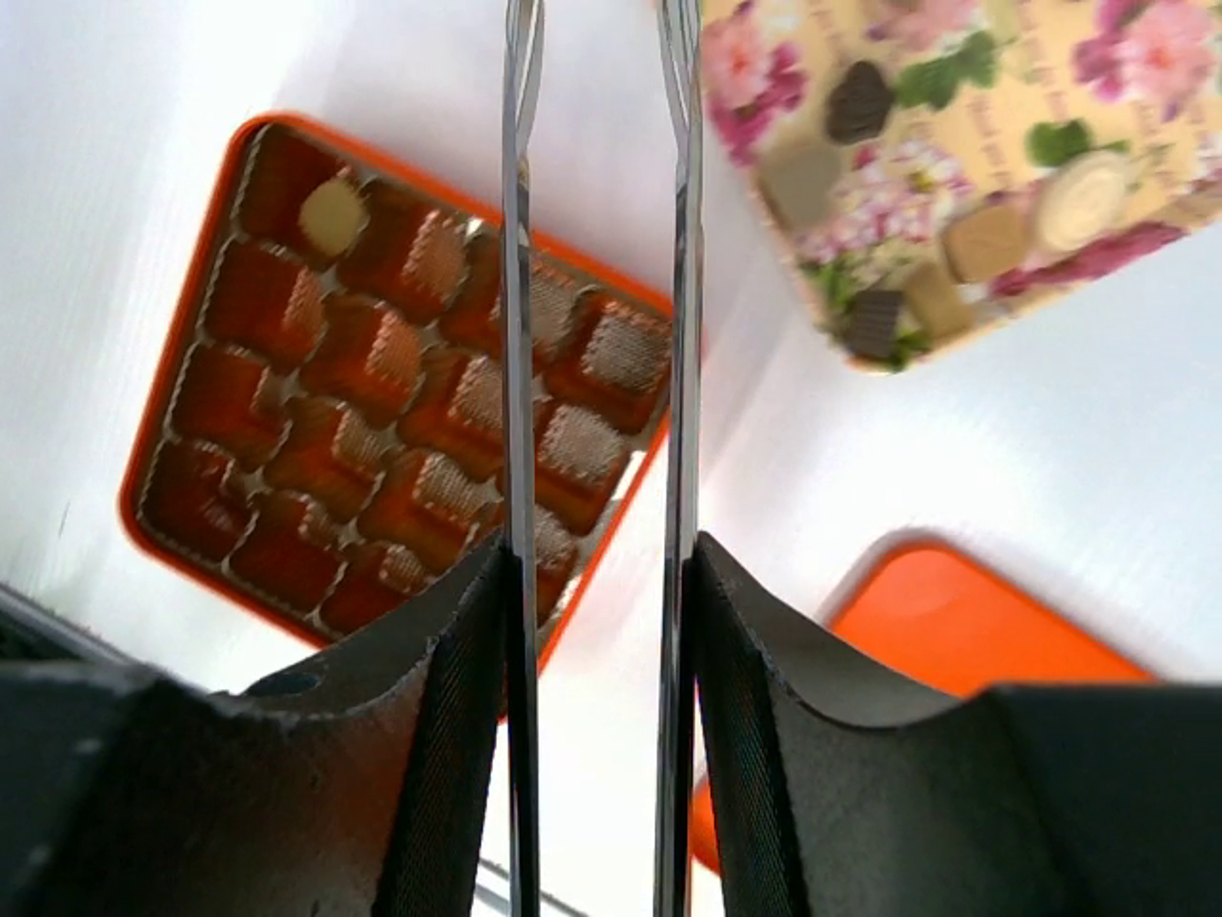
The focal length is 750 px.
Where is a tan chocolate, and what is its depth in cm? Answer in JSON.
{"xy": [986, 243], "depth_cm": 26.5}
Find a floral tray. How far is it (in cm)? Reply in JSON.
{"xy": [1012, 90], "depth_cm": 26.1}
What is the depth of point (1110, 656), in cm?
29.7
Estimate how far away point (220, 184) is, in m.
0.259
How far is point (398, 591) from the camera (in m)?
0.323
